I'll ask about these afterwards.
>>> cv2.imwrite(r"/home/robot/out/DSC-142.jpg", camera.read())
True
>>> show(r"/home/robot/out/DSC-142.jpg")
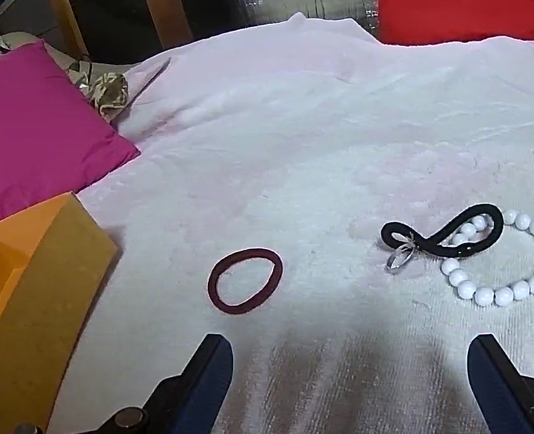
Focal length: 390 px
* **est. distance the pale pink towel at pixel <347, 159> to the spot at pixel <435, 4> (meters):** 0.531
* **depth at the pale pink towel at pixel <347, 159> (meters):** 0.297
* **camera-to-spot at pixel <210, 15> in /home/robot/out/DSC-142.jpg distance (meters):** 0.923
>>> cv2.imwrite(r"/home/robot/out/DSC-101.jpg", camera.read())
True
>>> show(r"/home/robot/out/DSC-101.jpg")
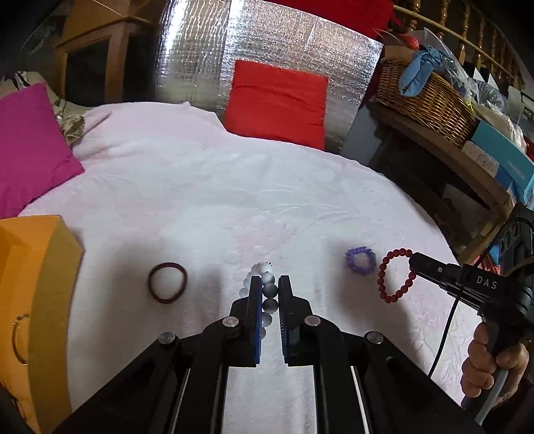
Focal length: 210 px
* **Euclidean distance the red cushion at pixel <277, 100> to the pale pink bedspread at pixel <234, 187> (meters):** 0.531
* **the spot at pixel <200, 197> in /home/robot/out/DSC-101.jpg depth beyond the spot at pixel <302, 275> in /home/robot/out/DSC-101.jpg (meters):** 0.063
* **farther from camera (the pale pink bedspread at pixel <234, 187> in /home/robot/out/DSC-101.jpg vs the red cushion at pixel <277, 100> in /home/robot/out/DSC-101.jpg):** red cushion
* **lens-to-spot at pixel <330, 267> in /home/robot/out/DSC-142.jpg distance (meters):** 0.218
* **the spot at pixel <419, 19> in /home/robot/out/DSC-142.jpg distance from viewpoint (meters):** 0.617
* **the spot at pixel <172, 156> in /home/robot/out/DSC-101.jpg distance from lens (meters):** 0.401
